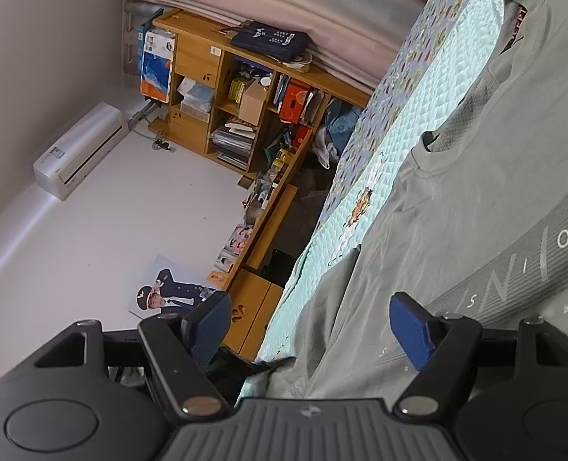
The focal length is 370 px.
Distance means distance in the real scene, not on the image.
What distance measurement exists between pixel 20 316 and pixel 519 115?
8.099 ft

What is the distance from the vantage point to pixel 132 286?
2.08m

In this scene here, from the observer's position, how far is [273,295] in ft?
5.48

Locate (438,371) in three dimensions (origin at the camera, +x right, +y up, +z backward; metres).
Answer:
(0.031, -0.029, -0.067)

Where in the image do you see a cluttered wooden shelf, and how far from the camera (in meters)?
(232, 96), 2.350 meters

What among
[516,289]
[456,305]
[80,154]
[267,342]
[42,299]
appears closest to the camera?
[516,289]

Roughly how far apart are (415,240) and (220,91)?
2.32 metres

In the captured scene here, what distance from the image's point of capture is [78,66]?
2.25m

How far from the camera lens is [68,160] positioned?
2.21 metres

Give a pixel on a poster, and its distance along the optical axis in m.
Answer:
[168, 289], 2.089 m

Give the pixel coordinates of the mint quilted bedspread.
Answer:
[416,101]

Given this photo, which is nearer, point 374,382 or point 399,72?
point 374,382

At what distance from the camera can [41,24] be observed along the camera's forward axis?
167.4 cm

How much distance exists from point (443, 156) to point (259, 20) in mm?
2237

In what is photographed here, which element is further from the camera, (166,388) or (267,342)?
(267,342)

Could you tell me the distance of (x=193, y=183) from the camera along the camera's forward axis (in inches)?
102.53

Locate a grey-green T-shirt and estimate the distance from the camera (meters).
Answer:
(559,165), 0.101 meters

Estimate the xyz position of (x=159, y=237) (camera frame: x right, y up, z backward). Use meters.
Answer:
(-0.806, -0.049, -2.299)

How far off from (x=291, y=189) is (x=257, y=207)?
1.384 ft

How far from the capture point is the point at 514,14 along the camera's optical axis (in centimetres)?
17.4

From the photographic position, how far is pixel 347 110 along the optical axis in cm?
206.9
